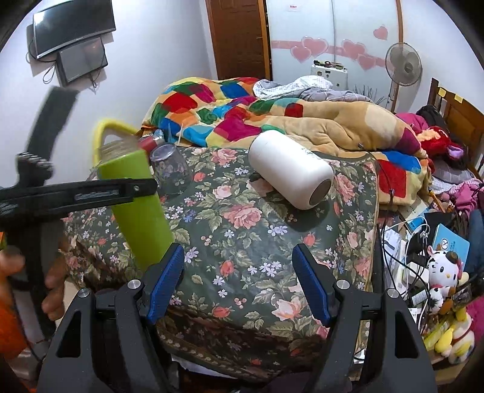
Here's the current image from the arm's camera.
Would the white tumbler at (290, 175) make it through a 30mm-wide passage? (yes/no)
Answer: No
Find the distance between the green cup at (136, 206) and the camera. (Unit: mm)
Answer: 172mm
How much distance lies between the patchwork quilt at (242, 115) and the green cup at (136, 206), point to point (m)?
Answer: 0.655m
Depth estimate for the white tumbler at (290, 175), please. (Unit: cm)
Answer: 25.0cm
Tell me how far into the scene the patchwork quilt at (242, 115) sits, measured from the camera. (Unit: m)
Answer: 0.709m
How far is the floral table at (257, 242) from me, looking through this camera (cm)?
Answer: 26.7cm
